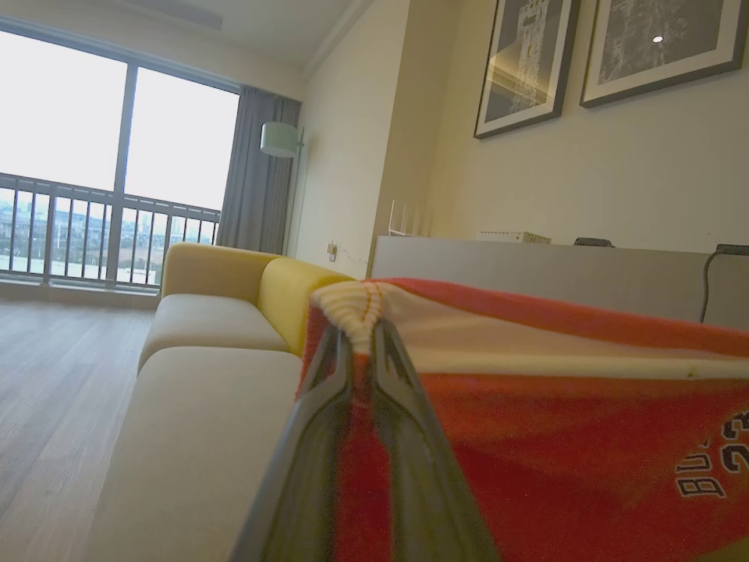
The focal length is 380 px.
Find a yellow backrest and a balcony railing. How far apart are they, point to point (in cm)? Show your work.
Yellow backrest: at (286, 299), depth ~ 199.1 cm
Balcony railing: at (44, 229), depth ~ 314.8 cm
Gap in the image plane ~ 236.8 cm
Depth gap = 314.8 - 199.1 = 115.7 cm
Total distance = sqrt(gap in the image plane**2 + depth gap**2) = sqrt(236.8**2 + 115.7**2) = 263.6 cm
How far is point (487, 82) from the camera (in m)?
1.640
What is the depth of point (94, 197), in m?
3.265
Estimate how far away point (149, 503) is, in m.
0.586
